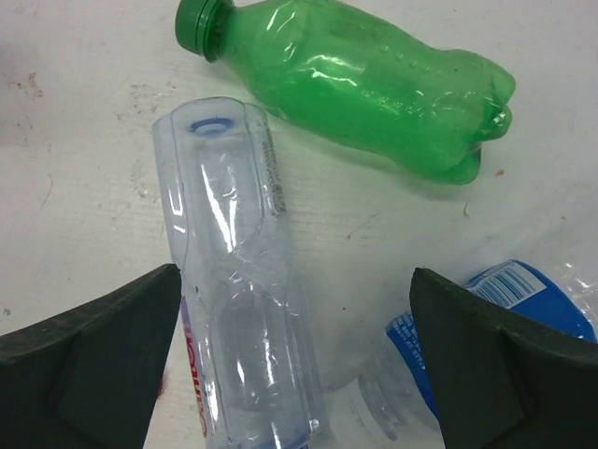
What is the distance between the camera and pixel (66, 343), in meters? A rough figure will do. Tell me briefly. Pixel (66, 343) sits 0.08 m from the camera.
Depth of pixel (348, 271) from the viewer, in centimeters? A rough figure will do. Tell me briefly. The distance between the lens and pixel (348, 271) is 22 cm.
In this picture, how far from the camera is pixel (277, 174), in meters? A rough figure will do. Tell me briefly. The estimated depth of pixel (277, 174) from the camera is 0.22 m.
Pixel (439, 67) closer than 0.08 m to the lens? no
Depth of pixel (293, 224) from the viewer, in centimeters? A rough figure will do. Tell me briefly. Pixel (293, 224) appears at a camera distance of 22 cm.
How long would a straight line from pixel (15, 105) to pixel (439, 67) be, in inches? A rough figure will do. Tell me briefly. The Euclidean distance from pixel (15, 105) to pixel (439, 67) measures 9 in.
